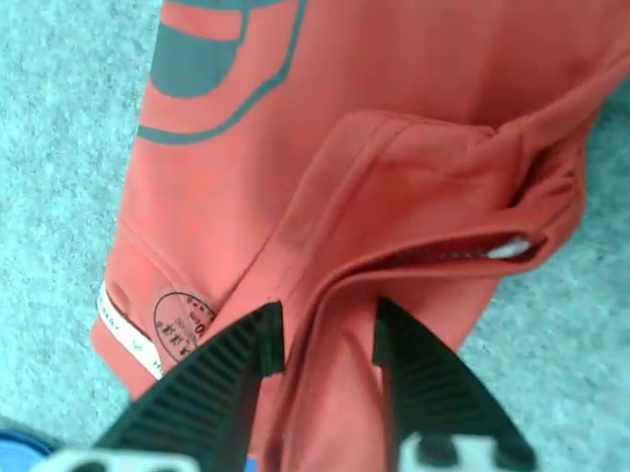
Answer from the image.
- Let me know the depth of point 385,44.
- 5.4 inches, roughly.
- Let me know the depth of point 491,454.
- 2.9 inches, roughly.
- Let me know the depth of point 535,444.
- 5.9 inches, roughly.
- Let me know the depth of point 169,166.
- 6.8 inches, roughly.
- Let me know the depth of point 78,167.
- 8.0 inches, roughly.
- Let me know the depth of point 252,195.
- 5.9 inches, roughly.
